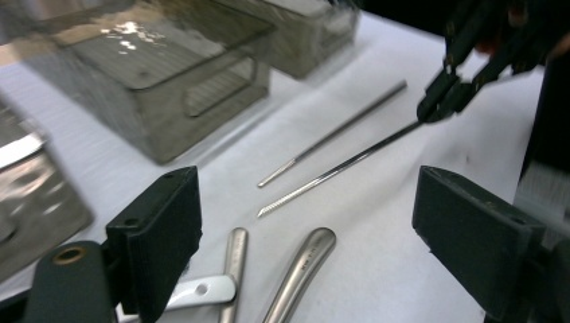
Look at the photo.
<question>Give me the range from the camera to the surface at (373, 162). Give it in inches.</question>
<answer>Roughly 10.7 in from the viewpoint.</answer>
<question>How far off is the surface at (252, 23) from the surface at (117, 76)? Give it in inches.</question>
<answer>It's about 6.4 in.</answer>
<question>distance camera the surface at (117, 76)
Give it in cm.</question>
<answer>I'd estimate 32.4 cm.</answer>
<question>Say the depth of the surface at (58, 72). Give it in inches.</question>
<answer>I'd estimate 10.5 in.</answer>
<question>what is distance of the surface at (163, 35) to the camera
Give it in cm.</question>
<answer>I'd estimate 39.2 cm.</answer>
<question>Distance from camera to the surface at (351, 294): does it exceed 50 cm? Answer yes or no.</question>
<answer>No</answer>
